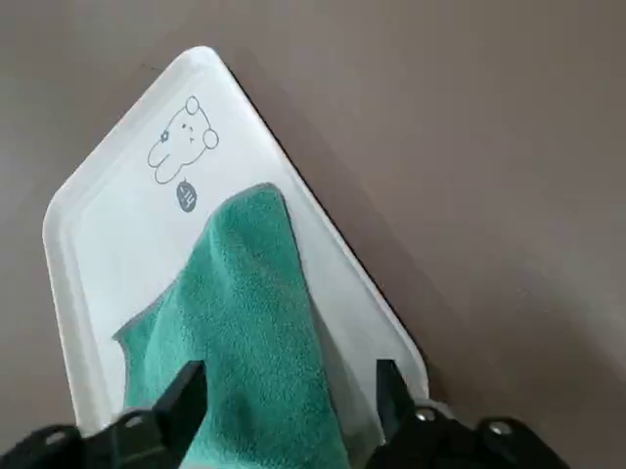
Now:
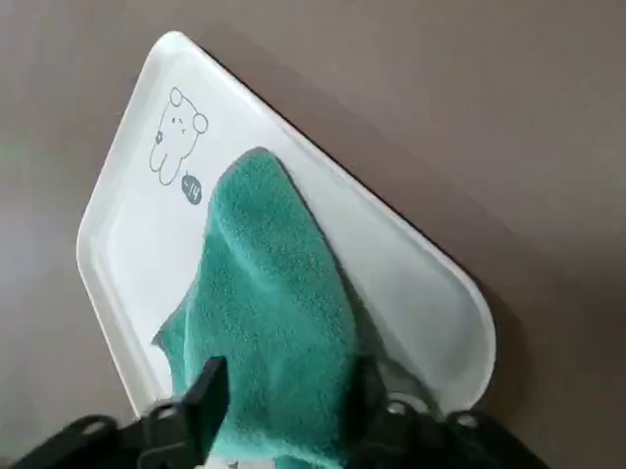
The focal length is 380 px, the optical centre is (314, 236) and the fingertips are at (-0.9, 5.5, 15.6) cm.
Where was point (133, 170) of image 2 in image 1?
[128, 157]
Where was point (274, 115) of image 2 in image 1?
[285, 159]
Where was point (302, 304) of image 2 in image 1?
[282, 336]
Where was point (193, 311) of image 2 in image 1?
[166, 314]
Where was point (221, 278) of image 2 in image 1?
[203, 291]
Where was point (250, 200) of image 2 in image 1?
[248, 228]
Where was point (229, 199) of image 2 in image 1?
[228, 221]
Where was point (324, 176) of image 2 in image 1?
[317, 228]
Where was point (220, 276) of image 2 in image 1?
[202, 288]
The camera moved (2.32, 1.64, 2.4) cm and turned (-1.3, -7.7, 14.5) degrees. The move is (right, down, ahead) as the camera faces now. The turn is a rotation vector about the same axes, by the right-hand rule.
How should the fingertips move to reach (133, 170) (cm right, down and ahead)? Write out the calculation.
Same point in image 1: (128, 157)
Lens distortion: small
With the camera's turn undone = (128, 157) rotated by (1.3, 7.7, -14.5) degrees = (173, 193)
Shift in x = 173 - 133 = 40 px
Pixels from centre = 173 - 314 = -141 px
Depth = (focal length · move right - pixels from centre · move ahead) / shift = (380 · 2.32 - (-141) · 2.4) / 40 = (881.6 - (-338.4)) / 40 = 1220 / 40 = 30.5 cm
Right of the camera = (x - centre x) · depth / focal length = (133 - 314) · 30.5 / 380 = -14.5 cm
Down from the camera = (y - centre y) · depth / focal length = (170 - 236) · 30.5 / 380 = -5.3 cm
From the fingertips = (right, down, depth) - fingertips = (-14.5, -5.3, 30.5) - (-0.9, 5.5, 15.6) = (-13.6, -10.8, 14.9) cm
Would closing now pinch that exact spot? no
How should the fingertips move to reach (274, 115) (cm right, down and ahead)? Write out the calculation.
Same point in image 1: (285, 159)
Lens distortion: small
With the camera's turn undone = (285, 159) rotated by (1.3, 7.7, -14.5) degrees = (316, 154)
Shift in x = 316 - 274 = 42 px
Pixels from centre = 316 - 314 = 2 px
Depth = (focal length · move right - pixels from centre · move ahead) / shift = (380 · 2.32 - 2 · 2.4) / 42 = (881.6 - 4.8) / 42 = 876.8 / 42 = 20.9 cm
Right of the camera = (x - centre x) · depth / focal length = (274 - 314) · 20.9 / 380 = -2.2 cm
Down from the camera = (y - centre y) · depth / focal length = (115 - 236) · 20.9 / 380 = -6.7 cm
From the fingertips = (right, down, depth) - fingertips = (-2.2, -6.7, 20.9) - (-0.9, 5.5, 15.6) = (-1.3, -12.2, 5.3) cm
Would closing now pinch that exact spot? no
